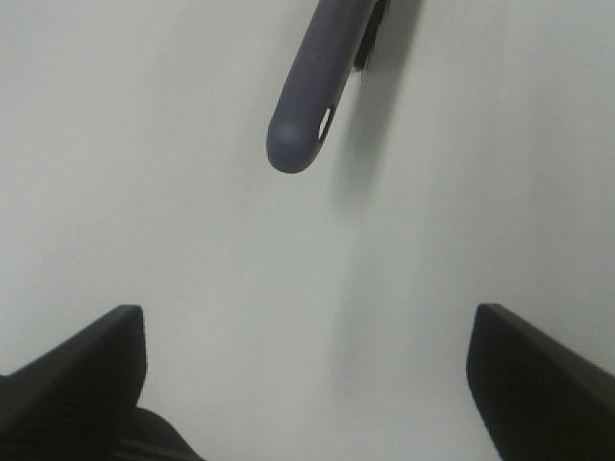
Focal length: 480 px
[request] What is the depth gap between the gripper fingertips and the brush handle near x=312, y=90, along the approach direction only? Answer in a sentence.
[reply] Moving straight along its axis, the tool tip reaches the level of the brush handle near x=312, y=90 after 140 millimetres.
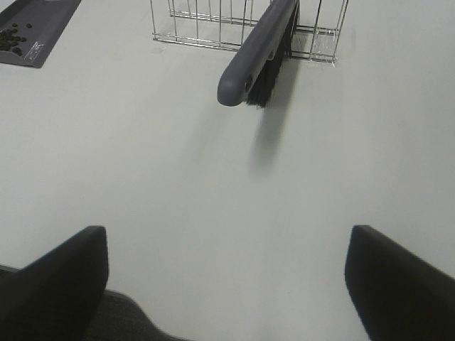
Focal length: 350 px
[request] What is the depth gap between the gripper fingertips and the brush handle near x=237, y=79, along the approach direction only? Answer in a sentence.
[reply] Moving straight along its axis, the tool tip reaches the level of the brush handle near x=237, y=79 after 227 millimetres.
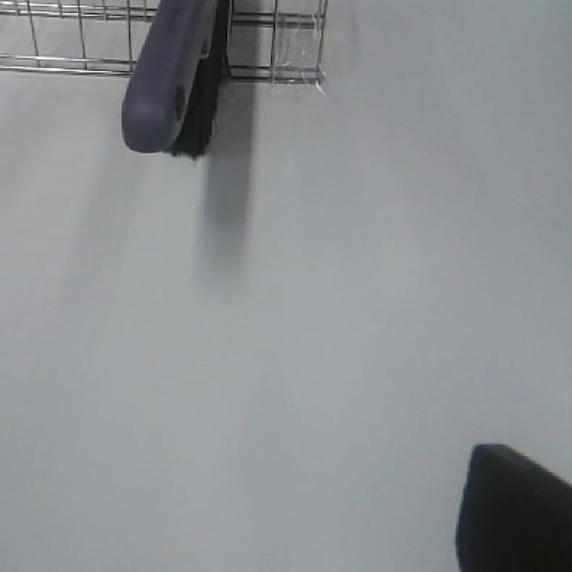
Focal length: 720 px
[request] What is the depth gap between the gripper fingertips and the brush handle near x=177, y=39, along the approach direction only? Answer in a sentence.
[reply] Moving straight along its axis, the tool tip reaches the level of the brush handle near x=177, y=39 after 303 millimetres.
